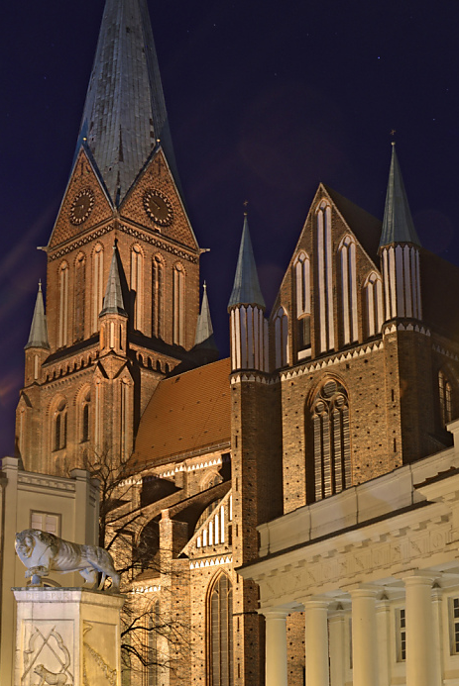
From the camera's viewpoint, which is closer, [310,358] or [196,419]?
[310,358]

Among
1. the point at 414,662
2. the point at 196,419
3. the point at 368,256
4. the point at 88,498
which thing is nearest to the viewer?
the point at 414,662

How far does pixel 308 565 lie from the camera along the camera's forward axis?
109 ft

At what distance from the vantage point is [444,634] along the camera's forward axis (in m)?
30.9

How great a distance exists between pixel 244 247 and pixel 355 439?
1173 centimetres

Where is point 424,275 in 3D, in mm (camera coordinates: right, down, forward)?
(8922, -3074, 52800)

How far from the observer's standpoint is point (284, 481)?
50997mm

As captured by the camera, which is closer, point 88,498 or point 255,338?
point 88,498

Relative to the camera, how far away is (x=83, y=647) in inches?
579

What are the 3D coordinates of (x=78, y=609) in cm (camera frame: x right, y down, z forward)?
(-195, 346, 1476)

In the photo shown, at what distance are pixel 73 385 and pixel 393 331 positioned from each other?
36.6 m

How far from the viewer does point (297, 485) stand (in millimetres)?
50289

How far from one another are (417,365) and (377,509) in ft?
53.6

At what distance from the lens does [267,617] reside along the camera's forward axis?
35.8 metres

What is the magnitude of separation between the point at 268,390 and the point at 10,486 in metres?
16.2

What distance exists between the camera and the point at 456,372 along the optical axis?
49.5 metres

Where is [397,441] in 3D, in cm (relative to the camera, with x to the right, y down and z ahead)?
(669, 392, 4594)

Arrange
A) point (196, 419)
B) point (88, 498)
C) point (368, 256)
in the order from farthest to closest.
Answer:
point (196, 419) > point (368, 256) > point (88, 498)

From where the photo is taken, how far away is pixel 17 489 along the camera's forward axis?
1581 inches

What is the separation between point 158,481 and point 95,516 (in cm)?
2475

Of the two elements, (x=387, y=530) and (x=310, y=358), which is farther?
(x=310, y=358)

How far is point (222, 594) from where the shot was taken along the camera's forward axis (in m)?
55.4

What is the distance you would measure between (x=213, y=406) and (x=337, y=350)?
2118 centimetres
